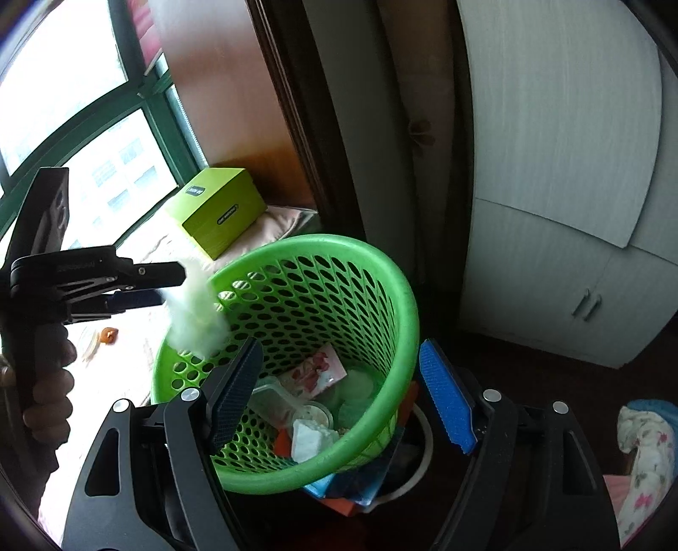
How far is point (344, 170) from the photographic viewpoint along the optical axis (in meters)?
0.422

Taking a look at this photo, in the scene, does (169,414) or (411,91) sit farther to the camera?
(411,91)

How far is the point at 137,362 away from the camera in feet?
0.923

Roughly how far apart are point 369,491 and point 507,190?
1.915 ft

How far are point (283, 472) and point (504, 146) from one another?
0.523m

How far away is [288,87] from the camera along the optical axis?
277 mm

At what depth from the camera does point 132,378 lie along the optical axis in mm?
261

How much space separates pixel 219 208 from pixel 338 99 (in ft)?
0.852

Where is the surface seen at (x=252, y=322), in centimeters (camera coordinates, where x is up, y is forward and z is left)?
(-6.8, 34.7, 12.4)

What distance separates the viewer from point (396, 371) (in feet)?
0.497

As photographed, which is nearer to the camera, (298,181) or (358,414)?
(358,414)

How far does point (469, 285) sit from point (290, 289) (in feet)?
1.697

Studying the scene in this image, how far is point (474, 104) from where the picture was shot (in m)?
0.335

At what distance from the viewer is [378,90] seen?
440 millimetres

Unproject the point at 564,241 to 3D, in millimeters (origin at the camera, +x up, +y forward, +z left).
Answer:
(66, 389, -461)

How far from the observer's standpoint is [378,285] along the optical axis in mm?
249

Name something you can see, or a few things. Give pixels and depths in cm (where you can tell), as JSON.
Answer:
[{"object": "container", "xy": [195, 314]}, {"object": "flowered cloth", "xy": [644, 458]}, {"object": "white wad", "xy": [312, 439], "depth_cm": 27.7}, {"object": "printed wrapper", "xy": [316, 371], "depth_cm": 36.7}, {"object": "orange scrap", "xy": [108, 335]}]

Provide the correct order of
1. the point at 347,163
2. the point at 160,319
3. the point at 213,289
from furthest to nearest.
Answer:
the point at 347,163
the point at 160,319
the point at 213,289
